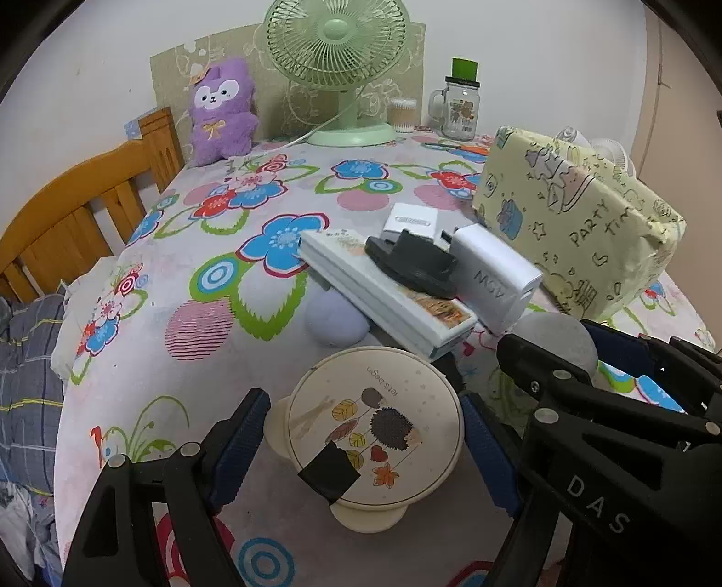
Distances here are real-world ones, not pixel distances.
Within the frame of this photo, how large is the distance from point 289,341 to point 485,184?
0.212 meters

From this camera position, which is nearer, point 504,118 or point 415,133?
point 415,133

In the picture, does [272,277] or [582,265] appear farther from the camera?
[272,277]

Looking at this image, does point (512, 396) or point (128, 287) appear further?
point (128, 287)

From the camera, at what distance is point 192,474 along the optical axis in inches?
2.24

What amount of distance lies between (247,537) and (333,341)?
117 mm

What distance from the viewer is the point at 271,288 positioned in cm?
19.4

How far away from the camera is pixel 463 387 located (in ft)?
0.453

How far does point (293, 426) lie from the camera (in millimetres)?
101

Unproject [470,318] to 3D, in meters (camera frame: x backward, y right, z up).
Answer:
(-0.148, 0.061, -0.013)

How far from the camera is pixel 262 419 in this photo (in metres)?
0.101

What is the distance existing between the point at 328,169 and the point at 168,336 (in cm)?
29.2

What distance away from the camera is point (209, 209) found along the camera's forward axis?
0.974 feet

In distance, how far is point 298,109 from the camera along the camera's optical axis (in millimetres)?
509

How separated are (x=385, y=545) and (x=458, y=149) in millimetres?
547

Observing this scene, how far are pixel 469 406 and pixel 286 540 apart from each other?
0.100 m

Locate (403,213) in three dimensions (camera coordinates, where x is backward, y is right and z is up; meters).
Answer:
(-0.219, 0.034, 0.065)

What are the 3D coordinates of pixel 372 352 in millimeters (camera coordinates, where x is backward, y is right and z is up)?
(-127, 5, -27)

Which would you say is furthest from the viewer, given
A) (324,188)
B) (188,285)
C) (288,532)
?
(324,188)

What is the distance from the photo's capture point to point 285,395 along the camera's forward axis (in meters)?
0.137

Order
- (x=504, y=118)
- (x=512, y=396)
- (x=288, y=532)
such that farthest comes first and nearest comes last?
1. (x=504, y=118)
2. (x=512, y=396)
3. (x=288, y=532)

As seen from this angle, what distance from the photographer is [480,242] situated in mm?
156

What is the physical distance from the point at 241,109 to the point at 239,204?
10.85 inches
